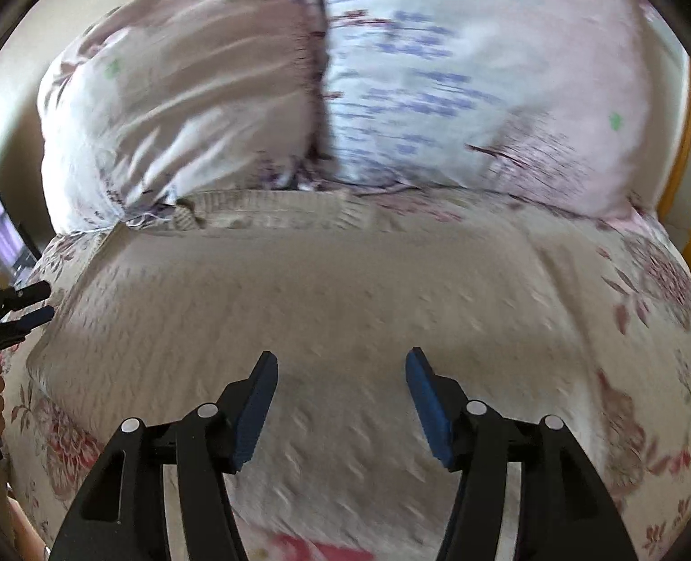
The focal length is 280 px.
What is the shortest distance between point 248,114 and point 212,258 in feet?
0.45

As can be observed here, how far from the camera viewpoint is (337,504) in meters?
0.09

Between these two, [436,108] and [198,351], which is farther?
[436,108]

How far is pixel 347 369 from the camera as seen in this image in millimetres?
129

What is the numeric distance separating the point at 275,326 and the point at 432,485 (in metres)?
0.11

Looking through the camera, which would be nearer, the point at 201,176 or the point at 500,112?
the point at 500,112

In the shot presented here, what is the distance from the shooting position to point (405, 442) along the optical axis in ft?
0.34

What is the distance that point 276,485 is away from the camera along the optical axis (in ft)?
0.30

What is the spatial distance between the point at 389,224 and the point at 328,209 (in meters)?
0.06

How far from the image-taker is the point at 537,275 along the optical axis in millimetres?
164

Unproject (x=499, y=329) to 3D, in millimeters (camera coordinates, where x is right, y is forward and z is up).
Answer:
(88, 140, -28)

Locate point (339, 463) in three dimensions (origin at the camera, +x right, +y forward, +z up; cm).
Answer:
(-0.2, 9.9, -7.6)

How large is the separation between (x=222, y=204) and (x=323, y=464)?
0.24m

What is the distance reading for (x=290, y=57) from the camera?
0.643 ft

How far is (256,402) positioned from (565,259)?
0.776ft

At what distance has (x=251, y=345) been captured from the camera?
140mm

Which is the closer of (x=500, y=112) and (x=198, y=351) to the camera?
(x=198, y=351)

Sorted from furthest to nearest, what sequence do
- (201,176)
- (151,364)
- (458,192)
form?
(458,192) > (201,176) > (151,364)

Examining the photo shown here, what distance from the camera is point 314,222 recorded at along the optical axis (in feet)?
0.77

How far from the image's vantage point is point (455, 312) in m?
0.15

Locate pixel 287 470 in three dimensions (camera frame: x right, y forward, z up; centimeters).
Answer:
(-2.4, 9.6, -8.0)

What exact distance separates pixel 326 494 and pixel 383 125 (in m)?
0.26

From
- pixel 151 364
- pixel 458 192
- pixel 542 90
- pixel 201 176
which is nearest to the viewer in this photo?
pixel 151 364
